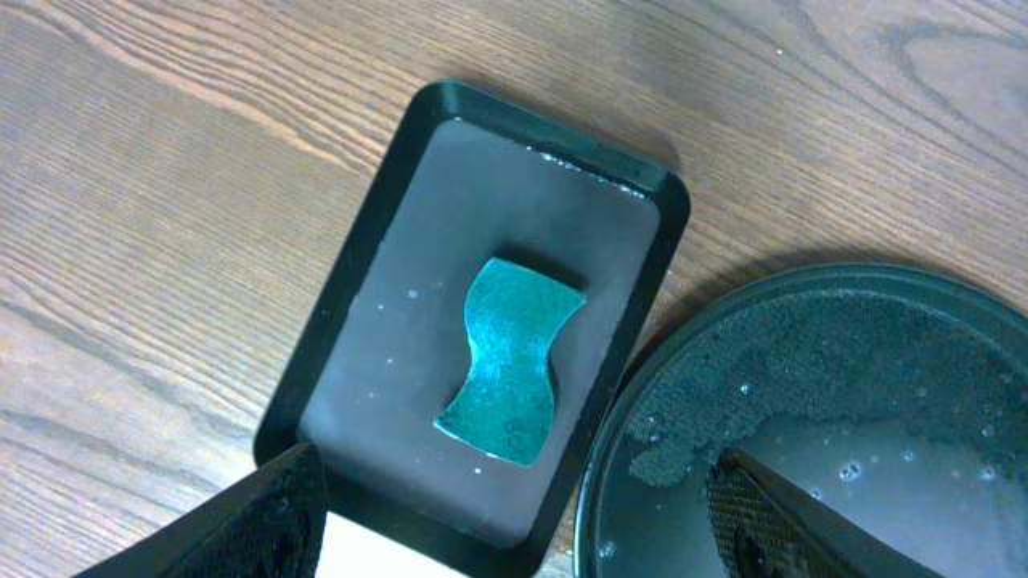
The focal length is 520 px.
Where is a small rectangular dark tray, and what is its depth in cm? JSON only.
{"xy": [498, 185], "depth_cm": 36.1}
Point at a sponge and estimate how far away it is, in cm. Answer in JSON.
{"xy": [519, 305], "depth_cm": 32.5}
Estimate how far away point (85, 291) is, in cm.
36.0
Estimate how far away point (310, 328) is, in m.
0.317
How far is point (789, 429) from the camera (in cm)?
34.4
